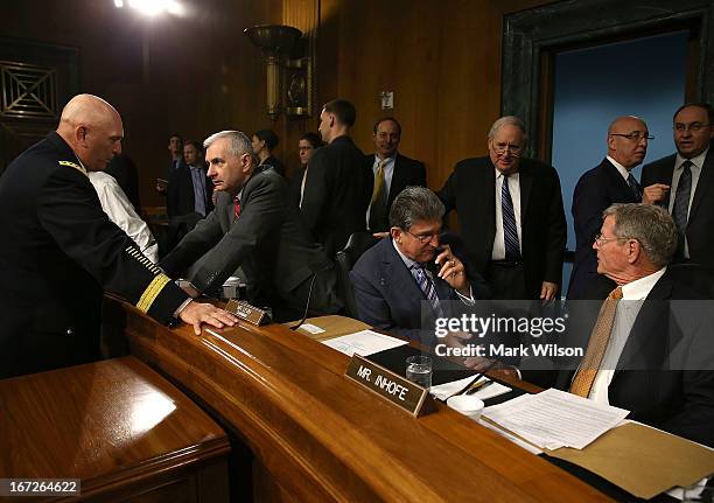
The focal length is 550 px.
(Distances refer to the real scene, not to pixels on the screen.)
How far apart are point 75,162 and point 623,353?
5.92ft

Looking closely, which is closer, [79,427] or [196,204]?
[79,427]

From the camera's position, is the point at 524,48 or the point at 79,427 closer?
the point at 79,427

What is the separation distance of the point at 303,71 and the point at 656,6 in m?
3.68

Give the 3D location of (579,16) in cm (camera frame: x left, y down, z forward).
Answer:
(-147, -155, 367)

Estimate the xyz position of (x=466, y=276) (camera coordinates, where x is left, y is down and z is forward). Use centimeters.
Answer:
(-46, 10, 236)

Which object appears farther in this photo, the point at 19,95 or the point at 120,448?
the point at 19,95

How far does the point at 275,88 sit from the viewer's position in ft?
20.2

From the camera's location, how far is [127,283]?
5.29ft

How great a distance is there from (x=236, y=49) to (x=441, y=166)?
3.97m

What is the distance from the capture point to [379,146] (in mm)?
4297

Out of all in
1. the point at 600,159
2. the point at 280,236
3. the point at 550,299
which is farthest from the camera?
the point at 600,159

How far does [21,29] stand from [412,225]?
710 centimetres

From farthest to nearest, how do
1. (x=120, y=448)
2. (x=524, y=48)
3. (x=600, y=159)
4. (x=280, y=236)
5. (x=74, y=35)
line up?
(x=74, y=35) > (x=600, y=159) > (x=524, y=48) > (x=280, y=236) > (x=120, y=448)

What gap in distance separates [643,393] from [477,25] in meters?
3.56

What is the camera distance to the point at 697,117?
9.70 ft

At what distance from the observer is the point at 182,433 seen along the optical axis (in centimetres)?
113

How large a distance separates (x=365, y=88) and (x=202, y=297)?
3926mm

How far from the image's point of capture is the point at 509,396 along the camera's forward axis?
135 centimetres

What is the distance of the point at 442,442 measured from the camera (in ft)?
3.03

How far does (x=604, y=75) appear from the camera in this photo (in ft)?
19.7

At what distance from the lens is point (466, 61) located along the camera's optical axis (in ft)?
14.8

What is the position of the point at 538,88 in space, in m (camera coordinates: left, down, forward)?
(-1.32, -1.19, 4.02)
